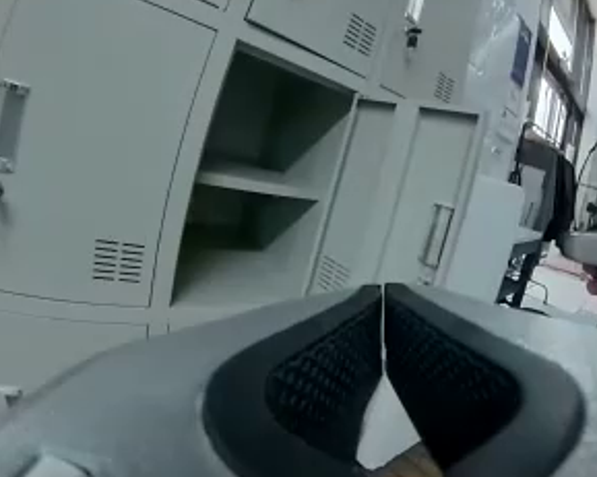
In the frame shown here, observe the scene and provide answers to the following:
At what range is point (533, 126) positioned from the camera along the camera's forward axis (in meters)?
1.784

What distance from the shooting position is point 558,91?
276.4 centimetres

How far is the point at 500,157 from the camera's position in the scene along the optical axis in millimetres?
1753

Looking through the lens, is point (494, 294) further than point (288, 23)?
Yes

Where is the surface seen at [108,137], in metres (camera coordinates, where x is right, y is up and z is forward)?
(-0.253, 0.113, 0.386)

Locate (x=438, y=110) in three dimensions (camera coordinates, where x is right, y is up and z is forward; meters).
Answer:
(0.212, 0.190, 0.414)

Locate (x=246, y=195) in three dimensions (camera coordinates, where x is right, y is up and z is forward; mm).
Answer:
(-153, 123, 945)

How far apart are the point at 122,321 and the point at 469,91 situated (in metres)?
1.035

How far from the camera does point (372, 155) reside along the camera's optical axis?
20.76 inches

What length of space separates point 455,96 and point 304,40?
0.461 metres

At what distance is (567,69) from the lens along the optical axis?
8.582 feet

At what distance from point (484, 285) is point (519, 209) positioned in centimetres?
32.3

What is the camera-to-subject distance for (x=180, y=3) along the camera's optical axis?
1.135 feet

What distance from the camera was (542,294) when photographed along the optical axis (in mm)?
2526

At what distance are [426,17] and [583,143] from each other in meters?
5.488

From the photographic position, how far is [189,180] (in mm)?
458

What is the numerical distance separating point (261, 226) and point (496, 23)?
104.2cm

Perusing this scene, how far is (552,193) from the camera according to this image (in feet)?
5.675

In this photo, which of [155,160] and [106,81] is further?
[155,160]

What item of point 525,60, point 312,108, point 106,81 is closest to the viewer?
point 106,81

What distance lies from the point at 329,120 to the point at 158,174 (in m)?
0.369

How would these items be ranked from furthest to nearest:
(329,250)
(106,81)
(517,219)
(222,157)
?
1. (517,219)
2. (222,157)
3. (329,250)
4. (106,81)
